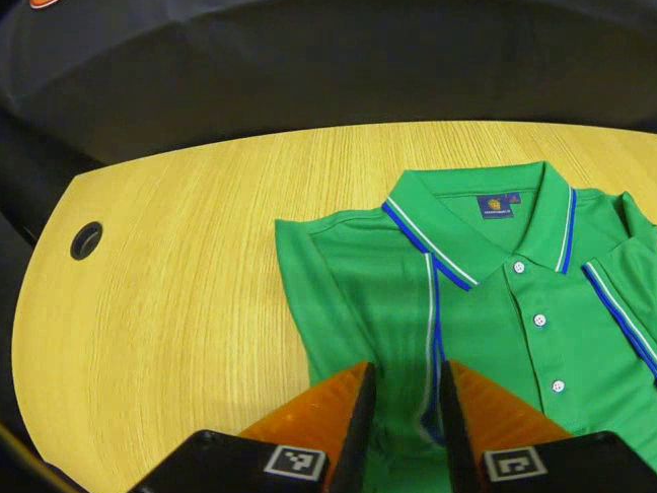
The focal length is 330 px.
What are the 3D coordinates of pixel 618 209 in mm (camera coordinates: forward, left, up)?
(192, -242, 36)

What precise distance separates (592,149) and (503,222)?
0.624 ft

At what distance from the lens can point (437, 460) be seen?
136mm

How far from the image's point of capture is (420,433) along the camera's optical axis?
0.148 m

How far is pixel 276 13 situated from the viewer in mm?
212

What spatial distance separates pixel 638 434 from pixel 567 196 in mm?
221

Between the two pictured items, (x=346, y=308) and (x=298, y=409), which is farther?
(x=346, y=308)

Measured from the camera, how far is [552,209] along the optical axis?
8.01 inches

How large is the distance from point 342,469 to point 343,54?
1.050 feet

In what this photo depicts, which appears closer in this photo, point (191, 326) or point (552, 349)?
point (552, 349)

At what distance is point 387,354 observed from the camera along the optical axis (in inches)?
7.20

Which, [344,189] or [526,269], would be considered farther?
[344,189]

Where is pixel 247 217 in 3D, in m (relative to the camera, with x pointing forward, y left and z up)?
(0.275, 0.071, 0.027)

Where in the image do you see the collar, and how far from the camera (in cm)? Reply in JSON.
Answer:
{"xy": [482, 216], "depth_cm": 22.1}

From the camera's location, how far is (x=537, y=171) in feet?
0.750

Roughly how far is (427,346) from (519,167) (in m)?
0.190

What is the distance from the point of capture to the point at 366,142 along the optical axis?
0.306 m

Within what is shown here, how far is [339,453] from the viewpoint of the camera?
0.080m
